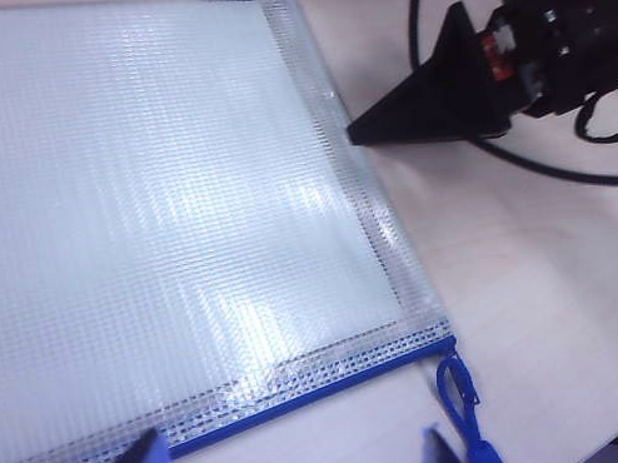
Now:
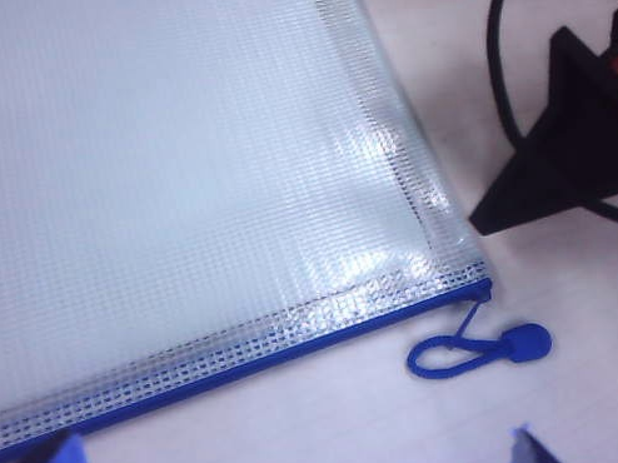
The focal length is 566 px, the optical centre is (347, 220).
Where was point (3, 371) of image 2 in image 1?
out of view
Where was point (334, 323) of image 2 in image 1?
[197, 382]
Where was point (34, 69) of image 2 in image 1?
out of view
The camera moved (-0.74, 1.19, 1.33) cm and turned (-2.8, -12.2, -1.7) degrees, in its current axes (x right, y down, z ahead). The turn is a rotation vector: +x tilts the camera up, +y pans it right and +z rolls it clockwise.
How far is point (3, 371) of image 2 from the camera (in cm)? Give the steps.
Same point in image 1: out of view, so can't triangulate
Depth by eye ≈ 21.2 cm
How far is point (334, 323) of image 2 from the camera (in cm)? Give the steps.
Same point in image 1: (197, 382)
Lens distortion: small
With the camera's turn undone = (197, 382) rotated by (2.8, 12.2, 1.7) degrees = (318, 345)
Parallax in y = 345 − 323 = 22 px
Pixels from centre = 345 − 220 = 125 px
Depth = (focal length × move down − pixels from centre × move ahead) / parallax = (566 × 1.19 − 125 × 1.33) / 22 = (673.54 − 166.25) / 22 = 507.29 / 22 = 23.1 cm
